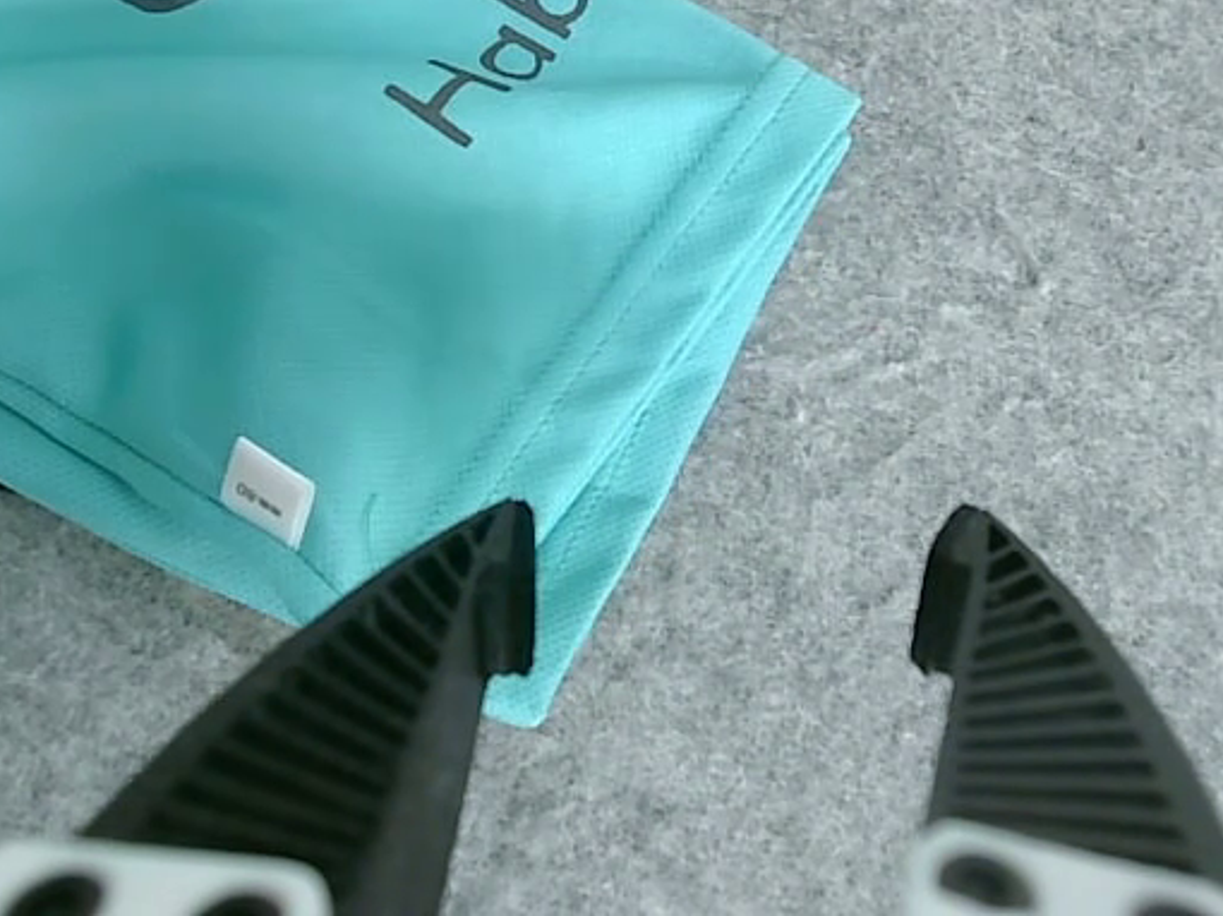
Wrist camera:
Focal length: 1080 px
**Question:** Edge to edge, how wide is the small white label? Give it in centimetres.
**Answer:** about 1.1 centimeters

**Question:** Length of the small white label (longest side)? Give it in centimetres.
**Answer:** about 1.6 centimeters

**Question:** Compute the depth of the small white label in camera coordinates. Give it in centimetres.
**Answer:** about 18.6 centimeters

